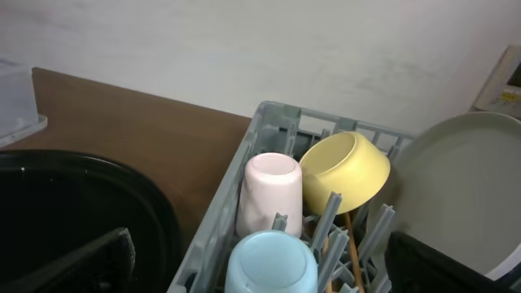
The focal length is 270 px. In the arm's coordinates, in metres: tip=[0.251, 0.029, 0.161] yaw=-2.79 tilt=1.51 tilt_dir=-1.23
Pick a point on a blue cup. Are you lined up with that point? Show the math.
Blue cup: at (269, 264)
Where the gripper would land if lowered vertically: below the image
Gap right in the image ≈ 0.019 m
Gap up in the image ≈ 0.043 m
Image right, in the arm's axes = (cos(yaw), sin(yaw)) = (cos(-2.79), sin(-2.79)) = (-0.939, -0.344)
Image up, in the arm's axes = (-sin(yaw), cos(yaw)) = (0.344, -0.939)
Move = gap right · image right + gap up · image up = 0.019 · (-0.939, -0.344) + 0.043 · (0.344, -0.939) = (-0.003, -0.047) m
Target = tip + move = (0.251, 0.029) + (-0.003, -0.047) = (0.248, -0.018) m
Distance to move = √((-0.003)² + (-0.047)²) = 0.047 m
Lined up (within 0.02 m)? 0.047 ≥ 0.02, so no
